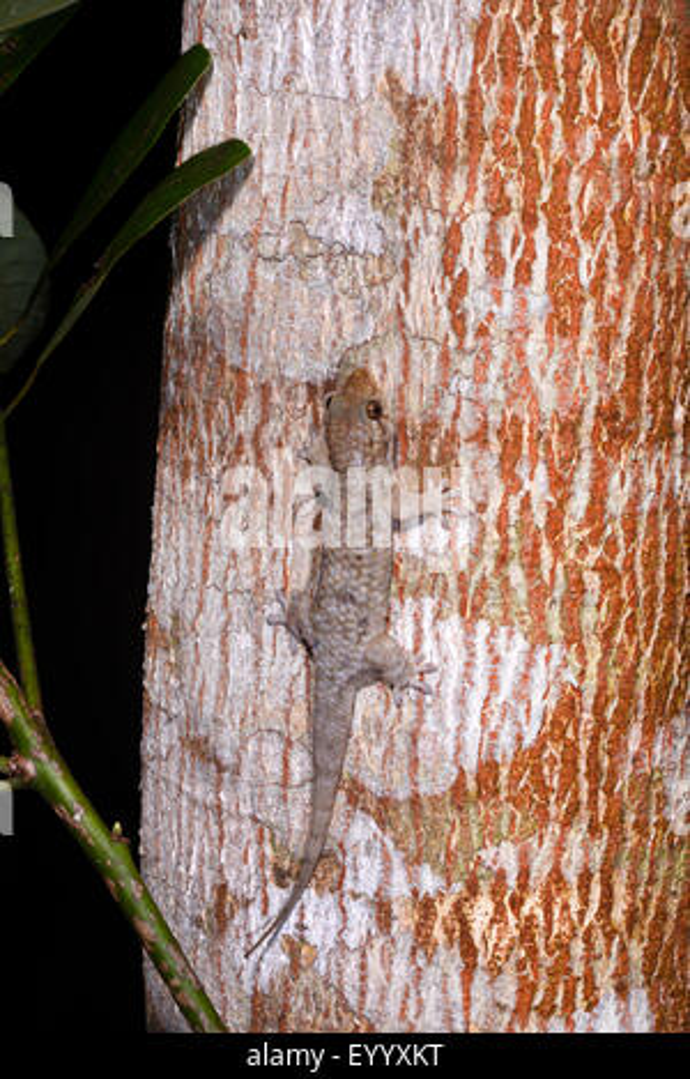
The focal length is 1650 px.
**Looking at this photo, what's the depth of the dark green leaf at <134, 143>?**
0.37 meters.

